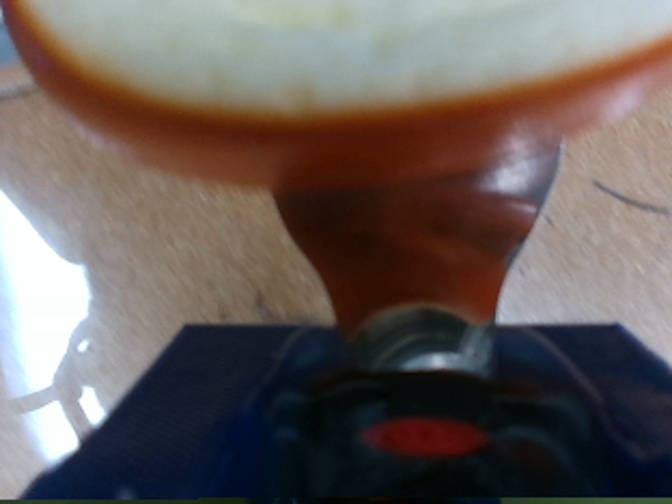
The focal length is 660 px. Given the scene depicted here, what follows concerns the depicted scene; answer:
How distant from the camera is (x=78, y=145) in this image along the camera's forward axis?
229 mm

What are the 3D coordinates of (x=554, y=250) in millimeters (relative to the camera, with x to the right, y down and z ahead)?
(79, 0, 238)

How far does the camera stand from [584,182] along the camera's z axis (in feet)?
0.787

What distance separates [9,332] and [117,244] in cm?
4.6

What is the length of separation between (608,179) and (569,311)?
5.0 cm

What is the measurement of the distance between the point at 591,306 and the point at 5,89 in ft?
0.714

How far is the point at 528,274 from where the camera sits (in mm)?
237

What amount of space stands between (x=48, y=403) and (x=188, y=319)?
0.053 metres

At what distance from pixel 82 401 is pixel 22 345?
0.028 metres

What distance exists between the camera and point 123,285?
22.8cm

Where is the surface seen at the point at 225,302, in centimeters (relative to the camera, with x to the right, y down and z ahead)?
(-3.9, 1.8, 22.9)

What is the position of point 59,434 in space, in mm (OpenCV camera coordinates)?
(-92, 61, 223)

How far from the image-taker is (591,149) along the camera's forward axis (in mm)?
241

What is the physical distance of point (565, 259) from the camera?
0.238 metres

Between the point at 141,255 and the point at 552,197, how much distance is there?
14.7cm

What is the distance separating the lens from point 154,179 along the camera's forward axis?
23.0 centimetres

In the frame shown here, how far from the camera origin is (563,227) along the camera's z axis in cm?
23.9

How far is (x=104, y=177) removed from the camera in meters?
0.229
